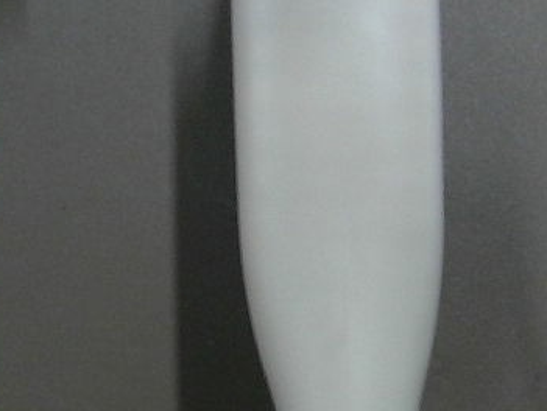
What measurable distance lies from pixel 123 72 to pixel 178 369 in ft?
0.300

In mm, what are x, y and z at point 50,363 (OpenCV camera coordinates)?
(-67, 47, 214)

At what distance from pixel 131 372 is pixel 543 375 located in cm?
12.1

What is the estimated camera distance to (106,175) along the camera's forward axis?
8.61 inches

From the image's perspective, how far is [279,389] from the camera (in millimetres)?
131

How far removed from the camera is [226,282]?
21.4cm

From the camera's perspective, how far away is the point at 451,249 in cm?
21.3

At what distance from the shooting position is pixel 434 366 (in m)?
0.210

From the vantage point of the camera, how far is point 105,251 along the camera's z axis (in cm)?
21.7

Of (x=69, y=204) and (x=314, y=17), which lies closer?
(x=314, y=17)

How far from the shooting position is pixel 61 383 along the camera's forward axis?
0.701 feet

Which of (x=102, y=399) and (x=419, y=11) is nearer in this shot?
(x=419, y=11)

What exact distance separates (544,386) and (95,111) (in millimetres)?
157

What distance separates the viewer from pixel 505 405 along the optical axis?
20.8 cm

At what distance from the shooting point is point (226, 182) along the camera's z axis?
0.217 m

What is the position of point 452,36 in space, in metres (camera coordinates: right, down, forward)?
(0.054, -0.051, 0.218)

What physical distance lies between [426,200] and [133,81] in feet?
0.386

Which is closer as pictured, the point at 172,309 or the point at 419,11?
the point at 419,11

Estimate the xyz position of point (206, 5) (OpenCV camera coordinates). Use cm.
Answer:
(-2.0, -6.1, 22.1)

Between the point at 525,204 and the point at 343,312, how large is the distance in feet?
0.354

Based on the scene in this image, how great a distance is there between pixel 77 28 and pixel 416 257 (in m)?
0.140
